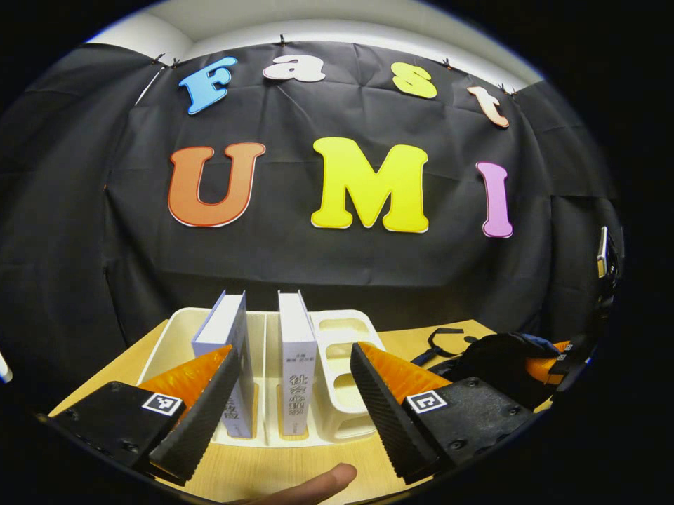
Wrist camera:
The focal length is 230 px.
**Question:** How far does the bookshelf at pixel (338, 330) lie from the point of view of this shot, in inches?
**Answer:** Roughly 13.8 in

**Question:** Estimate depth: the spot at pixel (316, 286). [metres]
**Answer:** Roughly 0.583 m

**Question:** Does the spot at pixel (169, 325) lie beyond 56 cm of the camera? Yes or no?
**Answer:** No

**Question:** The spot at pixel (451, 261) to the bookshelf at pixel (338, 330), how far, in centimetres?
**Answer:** Roughly 47.5 cm

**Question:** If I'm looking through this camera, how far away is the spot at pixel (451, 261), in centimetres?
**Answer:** Roughly 63.8 cm

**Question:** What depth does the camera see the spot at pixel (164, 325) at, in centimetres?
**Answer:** Roughly 49.8 cm

